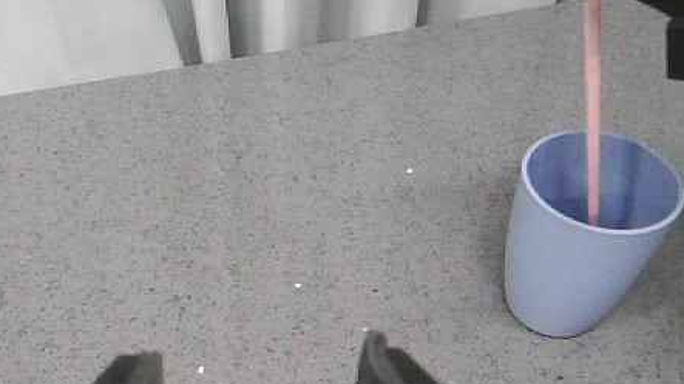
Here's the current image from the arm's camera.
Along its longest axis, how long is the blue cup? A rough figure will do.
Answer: 12cm
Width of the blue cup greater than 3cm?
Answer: yes
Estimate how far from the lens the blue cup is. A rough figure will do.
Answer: 39cm
